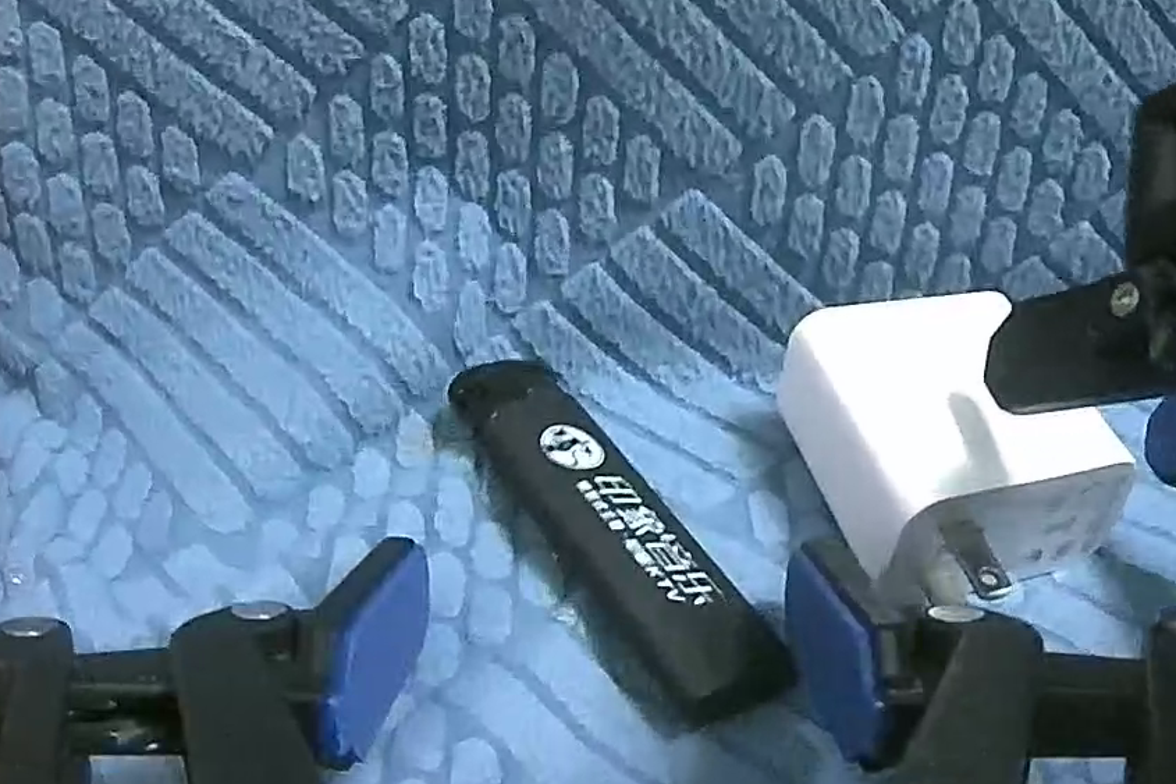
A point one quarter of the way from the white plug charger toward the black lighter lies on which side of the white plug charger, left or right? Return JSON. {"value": "left"}
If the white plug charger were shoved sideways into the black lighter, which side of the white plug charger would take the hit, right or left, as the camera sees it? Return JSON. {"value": "left"}
